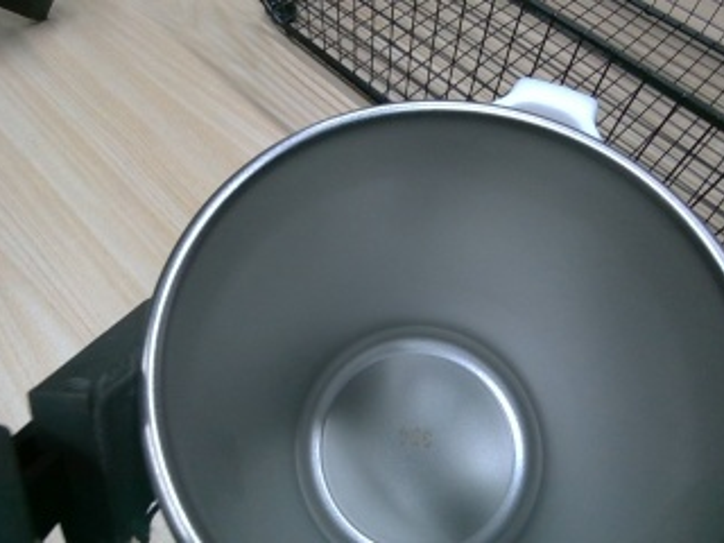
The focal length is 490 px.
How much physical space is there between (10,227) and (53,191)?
2.6 centimetres

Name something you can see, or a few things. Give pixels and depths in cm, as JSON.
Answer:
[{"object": "steel cup", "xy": [458, 340], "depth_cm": 10.3}, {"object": "basket", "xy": [648, 78], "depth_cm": 15.5}]

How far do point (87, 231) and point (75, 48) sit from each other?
141 mm

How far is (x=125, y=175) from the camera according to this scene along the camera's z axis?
265 millimetres

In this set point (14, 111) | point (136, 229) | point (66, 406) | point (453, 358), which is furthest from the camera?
point (14, 111)

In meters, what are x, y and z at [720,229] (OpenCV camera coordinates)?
(0.184, -0.021, 0.239)

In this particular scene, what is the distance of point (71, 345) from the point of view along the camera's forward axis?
8.66 inches

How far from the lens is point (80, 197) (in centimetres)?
25.8

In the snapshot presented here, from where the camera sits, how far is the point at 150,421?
2.54 inches

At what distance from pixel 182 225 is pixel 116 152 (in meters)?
0.063

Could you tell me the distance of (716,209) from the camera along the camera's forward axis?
0.806 feet

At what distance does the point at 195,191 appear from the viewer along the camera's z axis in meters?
0.260

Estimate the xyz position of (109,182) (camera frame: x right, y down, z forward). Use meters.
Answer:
(-0.130, -0.046, 0.263)

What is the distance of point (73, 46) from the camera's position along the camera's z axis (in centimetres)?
31.3

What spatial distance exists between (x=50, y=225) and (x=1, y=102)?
0.097 metres

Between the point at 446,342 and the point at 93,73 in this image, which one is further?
the point at 93,73

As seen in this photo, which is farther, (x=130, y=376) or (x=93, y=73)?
(x=93, y=73)

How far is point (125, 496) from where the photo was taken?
6.5cm
